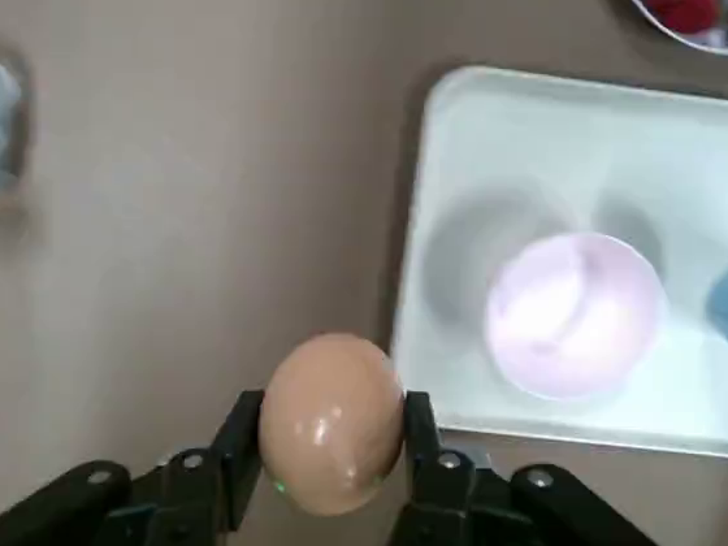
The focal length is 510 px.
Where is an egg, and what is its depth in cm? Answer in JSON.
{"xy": [332, 420], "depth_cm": 12.8}
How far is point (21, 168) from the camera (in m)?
0.357
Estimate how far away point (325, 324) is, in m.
0.385
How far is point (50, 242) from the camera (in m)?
0.369
